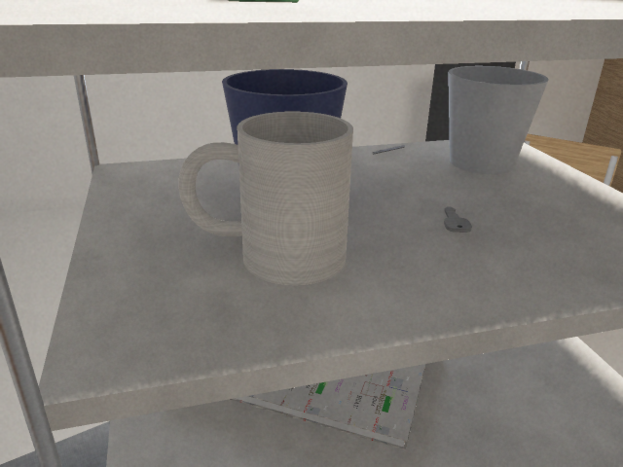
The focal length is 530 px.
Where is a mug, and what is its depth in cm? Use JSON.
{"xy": [283, 194], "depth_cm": 28.6}
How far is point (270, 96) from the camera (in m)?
0.336
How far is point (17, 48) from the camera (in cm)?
16.4
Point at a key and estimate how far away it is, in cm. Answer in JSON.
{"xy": [456, 222], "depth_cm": 38.6}
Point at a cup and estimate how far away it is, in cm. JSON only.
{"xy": [491, 116], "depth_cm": 44.9}
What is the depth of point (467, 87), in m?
0.448
